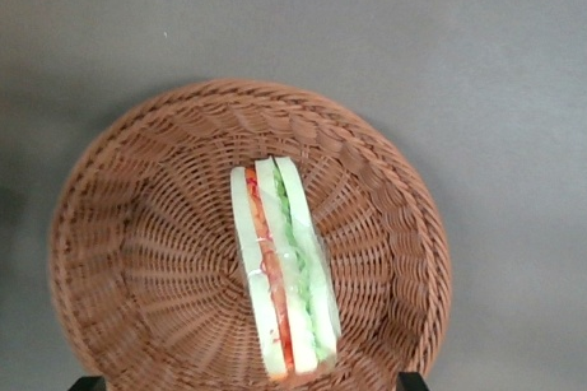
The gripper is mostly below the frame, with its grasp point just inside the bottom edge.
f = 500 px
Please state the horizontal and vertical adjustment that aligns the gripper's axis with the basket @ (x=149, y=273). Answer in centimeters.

Left by 12.4 cm and down by 3.4 cm.

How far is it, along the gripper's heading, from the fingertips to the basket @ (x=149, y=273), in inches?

9.3 in.

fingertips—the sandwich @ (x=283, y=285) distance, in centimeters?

13.9 cm.

